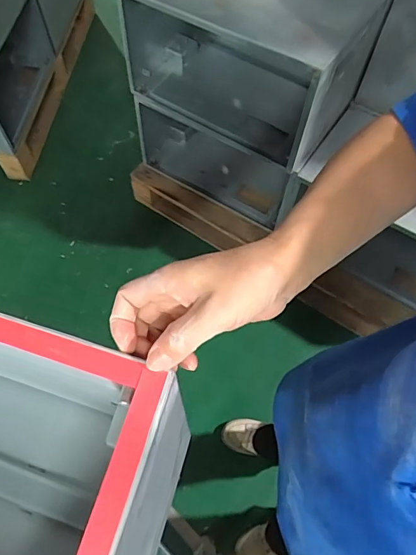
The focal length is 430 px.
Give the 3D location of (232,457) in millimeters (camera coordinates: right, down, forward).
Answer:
(62, 489, 1189)

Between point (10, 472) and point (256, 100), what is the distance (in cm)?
126.1

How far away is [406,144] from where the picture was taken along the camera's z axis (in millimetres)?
322

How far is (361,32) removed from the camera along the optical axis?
36.30 inches

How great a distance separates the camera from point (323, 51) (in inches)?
34.15

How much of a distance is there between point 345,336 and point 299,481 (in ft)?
3.177

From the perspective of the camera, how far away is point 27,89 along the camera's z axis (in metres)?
1.597

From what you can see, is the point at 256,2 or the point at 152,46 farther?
the point at 152,46

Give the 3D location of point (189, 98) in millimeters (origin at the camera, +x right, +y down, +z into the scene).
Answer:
(-54, -508, 1197)

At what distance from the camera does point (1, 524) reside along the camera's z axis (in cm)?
48.3

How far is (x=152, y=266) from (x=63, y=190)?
45.1 centimetres

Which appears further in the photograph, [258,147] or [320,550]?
[258,147]

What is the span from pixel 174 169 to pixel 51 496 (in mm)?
1125

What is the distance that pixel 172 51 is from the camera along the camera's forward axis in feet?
4.012

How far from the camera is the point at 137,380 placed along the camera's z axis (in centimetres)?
25.5

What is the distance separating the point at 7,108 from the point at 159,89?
2.136 ft

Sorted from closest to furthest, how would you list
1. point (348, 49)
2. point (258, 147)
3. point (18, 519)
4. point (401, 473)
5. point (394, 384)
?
point (401, 473) → point (394, 384) → point (18, 519) → point (348, 49) → point (258, 147)

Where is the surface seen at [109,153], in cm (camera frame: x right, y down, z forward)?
(-39.4, -49.3, 166.6)

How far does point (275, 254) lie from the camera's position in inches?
10.23

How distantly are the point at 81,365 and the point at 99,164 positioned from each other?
151.9 centimetres

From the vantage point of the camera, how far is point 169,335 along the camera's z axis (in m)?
0.246

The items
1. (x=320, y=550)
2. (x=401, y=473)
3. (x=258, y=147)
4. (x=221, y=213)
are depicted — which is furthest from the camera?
(x=221, y=213)

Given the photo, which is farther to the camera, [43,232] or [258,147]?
[43,232]
